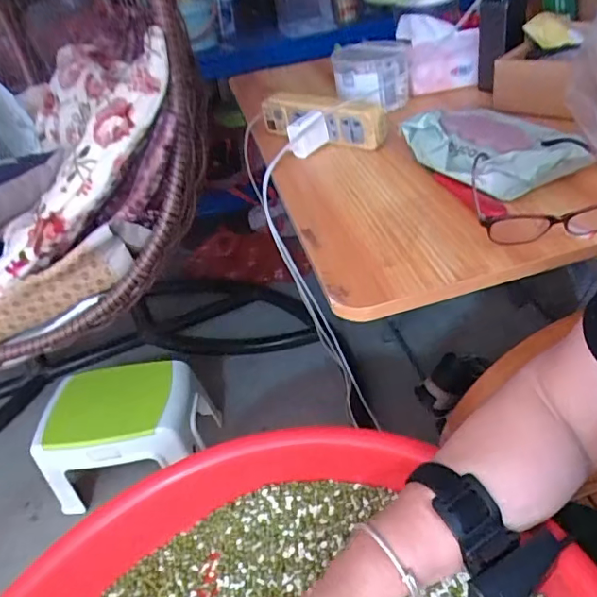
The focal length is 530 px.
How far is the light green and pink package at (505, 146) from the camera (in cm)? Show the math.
Edge pixels: (405, 120), (577, 171)
Real size ~ 20.5 cm
Apparent size = sqrt((577 - 405)**2 + (171 - 120)**2) = 179 px
Depth = focal length * real size / apparent size = 530 * 20.5 / 179 = 60.7 cm
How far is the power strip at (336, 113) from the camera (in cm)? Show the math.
Edge pixels: (261, 112), (388, 128)
Real size ~ 17.8 cm
Apparent size = sqrt((388 - 261)**2 + (128 - 112)**2) = 128 px
Depth = focal length * real size / apparent size = 530 * 17.8 / 128 = 73.7 cm
